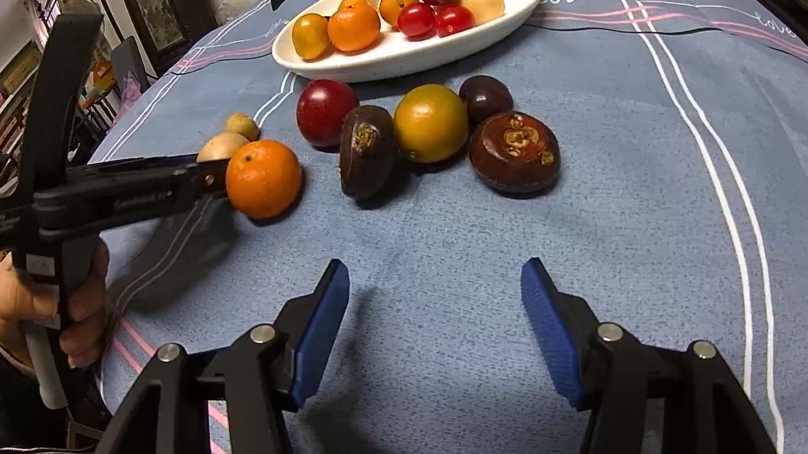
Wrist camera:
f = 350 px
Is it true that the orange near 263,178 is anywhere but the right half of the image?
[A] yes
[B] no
A

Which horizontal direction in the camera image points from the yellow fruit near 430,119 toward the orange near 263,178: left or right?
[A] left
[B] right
A

